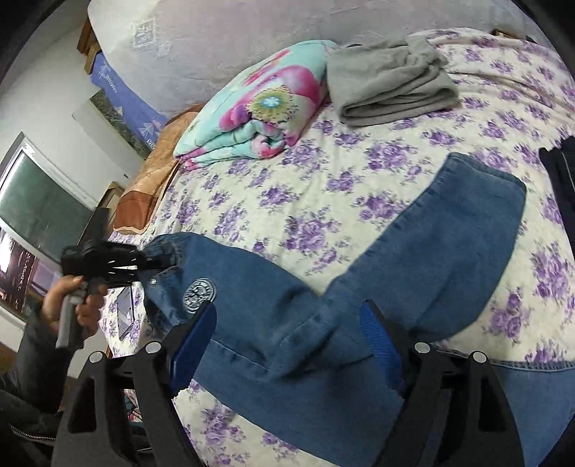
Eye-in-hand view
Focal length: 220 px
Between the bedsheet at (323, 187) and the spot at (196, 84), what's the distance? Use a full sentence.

A string stretched from the bedsheet at (323, 187) to the spot at (196, 84) would measure 0.806 metres.

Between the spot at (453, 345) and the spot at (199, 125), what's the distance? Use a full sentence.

A string stretched from the spot at (453, 345) to the spot at (199, 125) would measure 0.664 metres.

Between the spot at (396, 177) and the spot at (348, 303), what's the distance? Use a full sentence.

A string stretched from the spot at (396, 177) to the spot at (348, 303) would measure 0.181 metres.

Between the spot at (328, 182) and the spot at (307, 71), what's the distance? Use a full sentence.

A string stretched from the spot at (328, 182) to the spot at (307, 71) would measure 0.295 metres.

